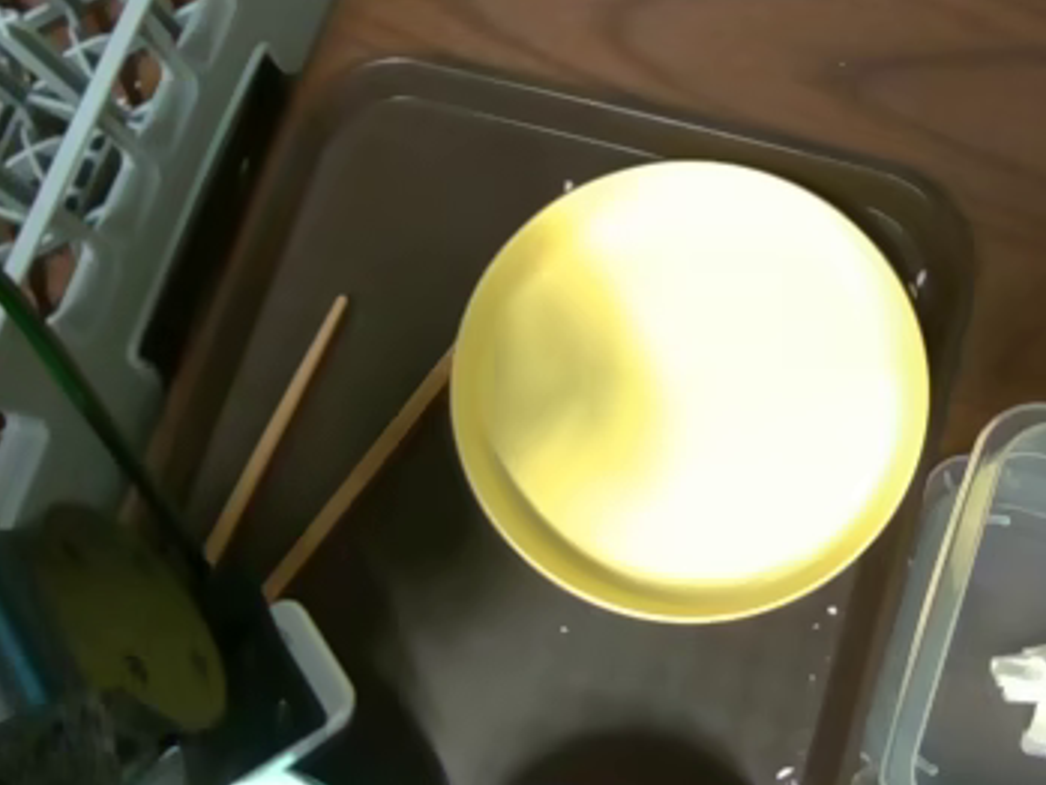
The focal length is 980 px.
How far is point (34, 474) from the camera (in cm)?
36.1
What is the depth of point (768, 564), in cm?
37.6
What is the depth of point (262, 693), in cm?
28.2
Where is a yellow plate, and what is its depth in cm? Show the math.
Position in the image: (693, 370)
Edge pixels: (525, 226), (853, 555)
Size in the image = √((853 - 525)² + (555 - 226)²) = 465 px
True size ≈ 18.4 cm
Distance = focal length · true size / size in the image = 980 · 18.4 / 465 = 38.8 cm
